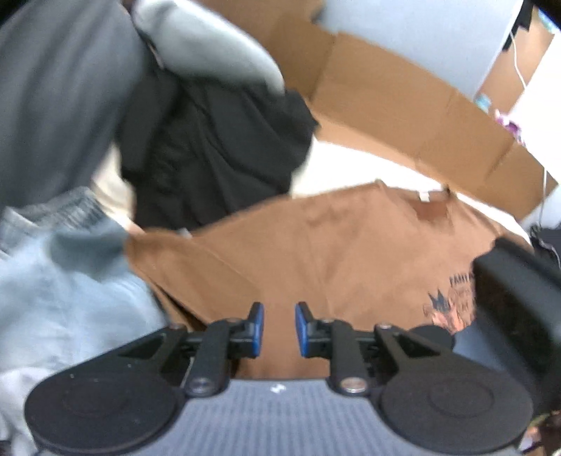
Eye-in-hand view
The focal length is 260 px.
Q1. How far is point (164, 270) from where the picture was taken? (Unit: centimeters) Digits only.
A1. 18.6

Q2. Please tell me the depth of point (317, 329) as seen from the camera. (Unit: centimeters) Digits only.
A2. 10.0

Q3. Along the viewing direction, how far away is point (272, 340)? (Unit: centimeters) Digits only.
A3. 20.2

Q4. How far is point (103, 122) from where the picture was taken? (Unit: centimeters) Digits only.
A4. 21.2

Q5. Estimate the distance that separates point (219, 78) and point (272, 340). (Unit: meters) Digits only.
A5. 0.303

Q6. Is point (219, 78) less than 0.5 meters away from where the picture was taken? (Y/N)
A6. Y.

